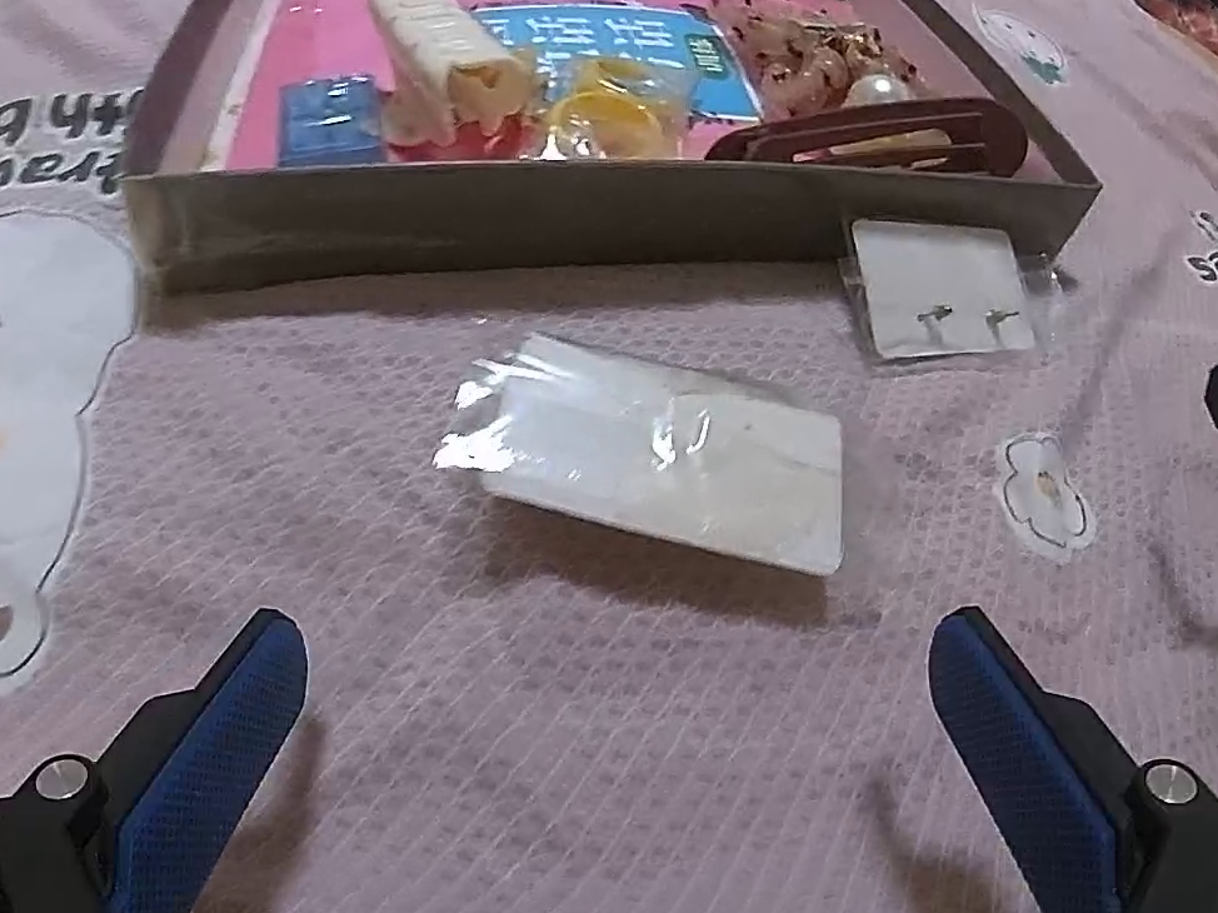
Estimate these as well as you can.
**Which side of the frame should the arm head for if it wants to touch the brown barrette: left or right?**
right

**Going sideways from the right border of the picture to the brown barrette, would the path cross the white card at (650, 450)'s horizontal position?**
no

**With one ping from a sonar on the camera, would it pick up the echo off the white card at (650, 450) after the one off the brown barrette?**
no

